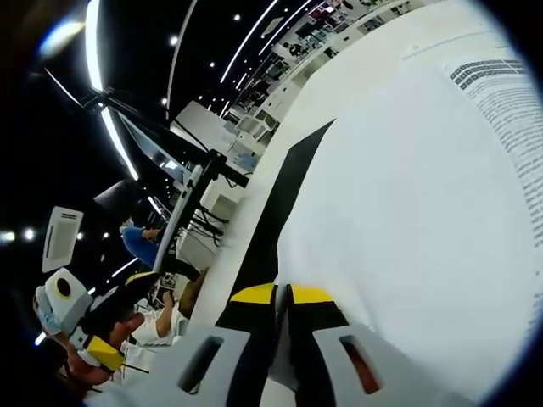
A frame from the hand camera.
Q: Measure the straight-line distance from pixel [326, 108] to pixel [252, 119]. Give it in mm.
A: About 2848 mm apart.
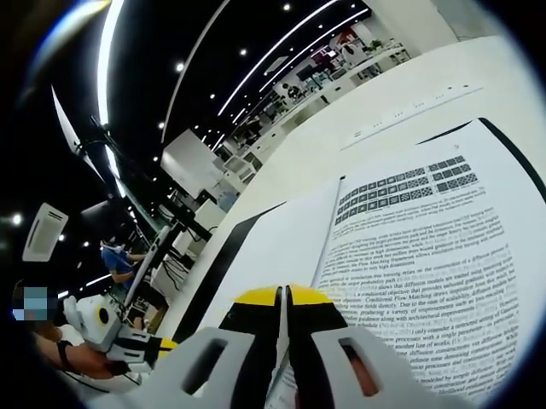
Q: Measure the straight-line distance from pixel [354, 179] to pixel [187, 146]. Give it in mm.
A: About 4930 mm apart.
